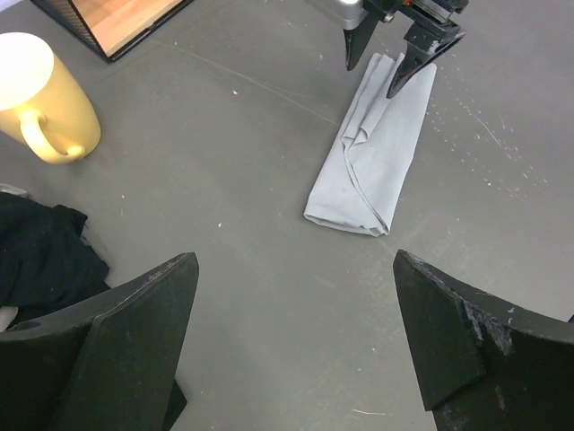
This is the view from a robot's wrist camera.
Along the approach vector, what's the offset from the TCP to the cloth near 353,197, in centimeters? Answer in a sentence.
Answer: The fingertips would draw level with the cloth near 353,197 after a forward move of 16.0 cm.
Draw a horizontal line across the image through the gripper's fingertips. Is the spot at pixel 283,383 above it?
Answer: No.
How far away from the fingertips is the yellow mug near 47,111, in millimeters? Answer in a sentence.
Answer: The straight-line distance between the gripper tips and the yellow mug near 47,111 is 275 mm.
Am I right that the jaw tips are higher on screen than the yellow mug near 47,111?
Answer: No.
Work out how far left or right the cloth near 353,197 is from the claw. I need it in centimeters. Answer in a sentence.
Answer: The arm's lateral step to align the jaws with the cloth near 353,197 is 6.0 cm to the right.
